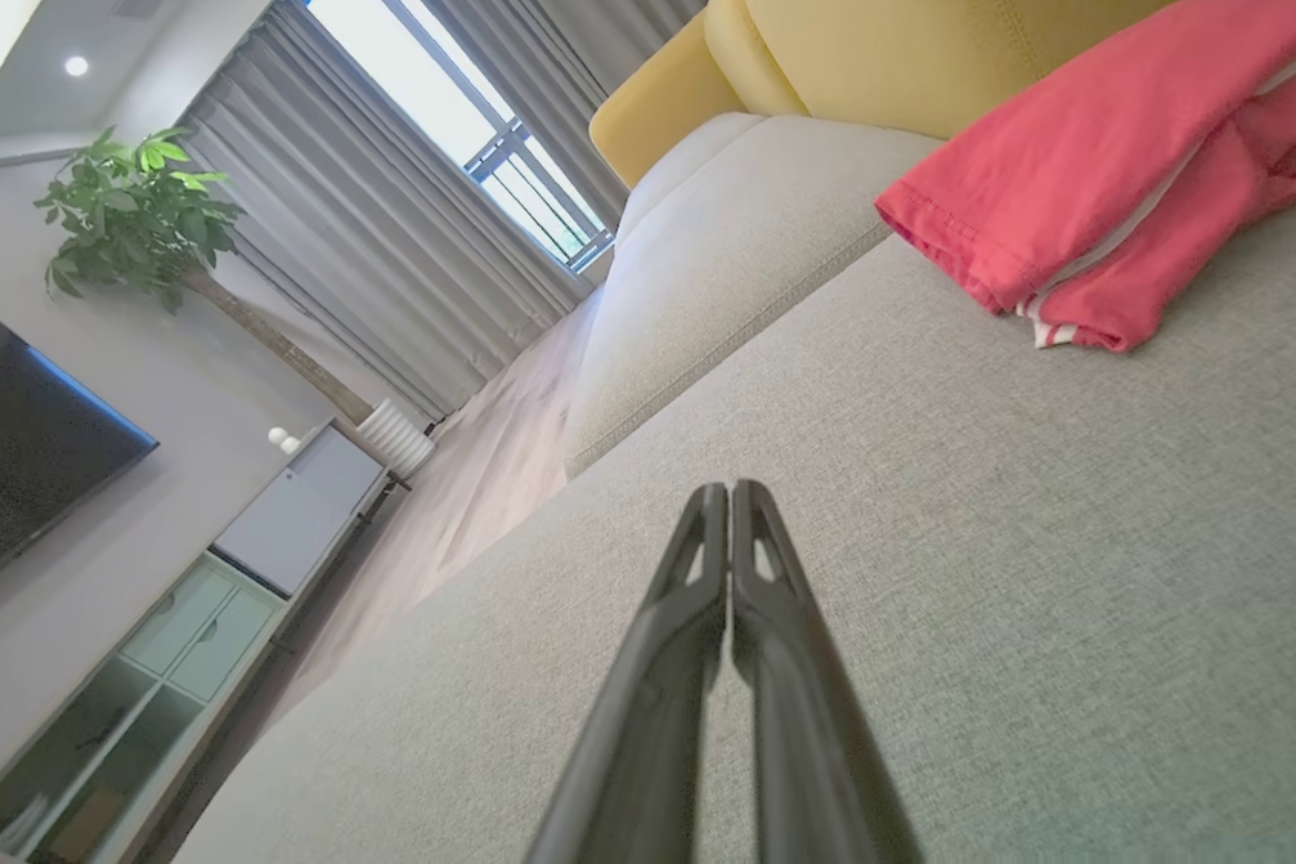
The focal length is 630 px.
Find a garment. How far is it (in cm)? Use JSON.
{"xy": [1185, 156], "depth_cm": 21.0}
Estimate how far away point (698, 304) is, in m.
0.681
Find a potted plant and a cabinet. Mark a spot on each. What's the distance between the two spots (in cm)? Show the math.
Potted plant: at (137, 209), depth: about 255.7 cm
Cabinet: at (286, 518), depth: about 240.5 cm
Difference across the image: about 149.2 cm
Depth difference = 255.7 - 240.5 = 15.2 cm
Straight-line distance = sqrt(difference across the image^2 + depth difference^2) = sqrt(149.2^2 + 15.2^2) = 150.0 cm
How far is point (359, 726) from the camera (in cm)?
40.8
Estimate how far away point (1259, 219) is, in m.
0.219
